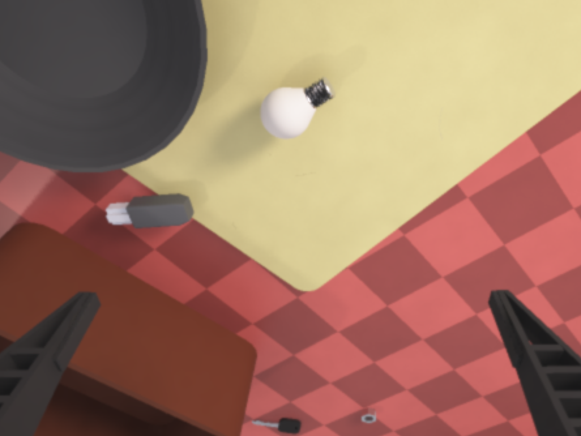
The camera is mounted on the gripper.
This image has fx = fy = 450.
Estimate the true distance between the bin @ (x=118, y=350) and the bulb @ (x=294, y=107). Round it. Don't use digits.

Nineteen centimetres

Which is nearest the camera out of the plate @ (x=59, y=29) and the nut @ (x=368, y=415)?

The plate

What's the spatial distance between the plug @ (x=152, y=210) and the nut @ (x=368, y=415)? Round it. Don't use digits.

Twenty-seven centimetres

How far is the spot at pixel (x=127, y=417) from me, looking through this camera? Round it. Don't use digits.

Forty-four centimetres

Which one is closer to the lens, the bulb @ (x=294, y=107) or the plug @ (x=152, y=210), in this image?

The bulb

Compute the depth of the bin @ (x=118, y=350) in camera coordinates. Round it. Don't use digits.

Thirty centimetres

